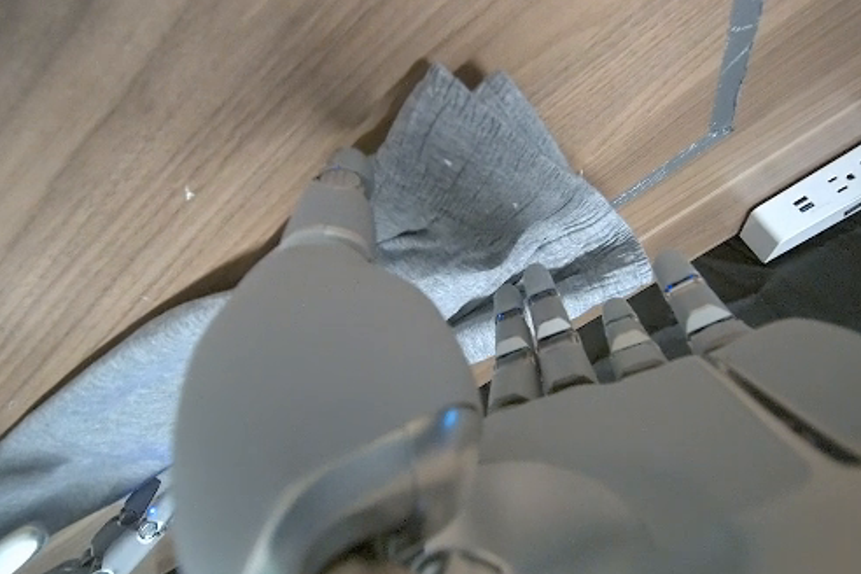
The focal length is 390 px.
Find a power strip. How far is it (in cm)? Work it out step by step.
Pixel: (837, 191)
Edges: (816, 170), (845, 218)
Apparent span = √((845 - 816)² + (218 - 170)²) = 56 px
Real span ≈ 5.7 cm
Depth = focal length · real span / apparent span = 390 · 5.7 / 56 = 39.7 cm
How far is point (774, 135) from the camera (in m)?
0.316
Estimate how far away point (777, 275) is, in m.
0.469
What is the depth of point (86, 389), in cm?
20.4
